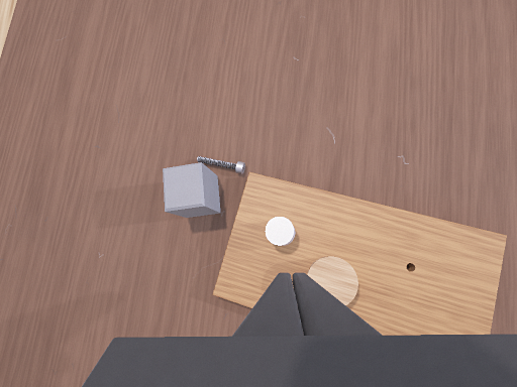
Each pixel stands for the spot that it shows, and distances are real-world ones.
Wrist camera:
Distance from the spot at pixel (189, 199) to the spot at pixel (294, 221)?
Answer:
approximately 60 mm
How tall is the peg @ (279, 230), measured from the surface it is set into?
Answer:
approximately 15 mm
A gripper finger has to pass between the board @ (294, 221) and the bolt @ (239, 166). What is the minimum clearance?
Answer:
approximately 5 mm
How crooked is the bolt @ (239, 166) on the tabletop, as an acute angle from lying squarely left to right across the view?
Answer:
approximately 14°
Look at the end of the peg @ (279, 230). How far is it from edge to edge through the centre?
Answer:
approximately 15 mm
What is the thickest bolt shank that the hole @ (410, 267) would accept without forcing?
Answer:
approximately 4 mm
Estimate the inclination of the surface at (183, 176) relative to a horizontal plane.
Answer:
approximately 0°
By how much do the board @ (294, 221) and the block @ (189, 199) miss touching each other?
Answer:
approximately 12 mm
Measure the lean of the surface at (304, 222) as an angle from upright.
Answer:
approximately 90°
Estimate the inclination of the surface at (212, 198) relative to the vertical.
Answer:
approximately 0°
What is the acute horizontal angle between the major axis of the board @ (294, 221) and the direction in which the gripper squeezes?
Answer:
approximately 17°
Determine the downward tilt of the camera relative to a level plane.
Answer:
approximately 76°
